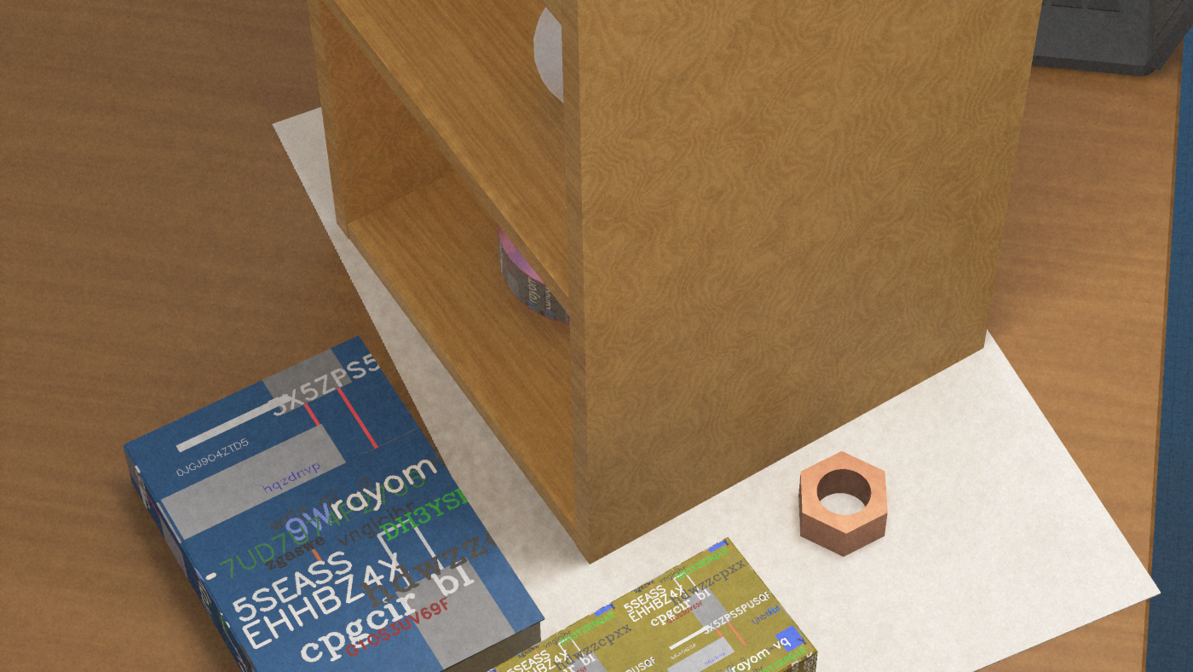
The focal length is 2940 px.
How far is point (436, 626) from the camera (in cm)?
127.9
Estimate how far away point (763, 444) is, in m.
1.346
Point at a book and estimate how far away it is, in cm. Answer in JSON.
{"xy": [330, 529], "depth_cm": 130.9}
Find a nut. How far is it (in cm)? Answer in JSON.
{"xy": [844, 481], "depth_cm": 134.7}
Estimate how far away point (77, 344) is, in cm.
141.0
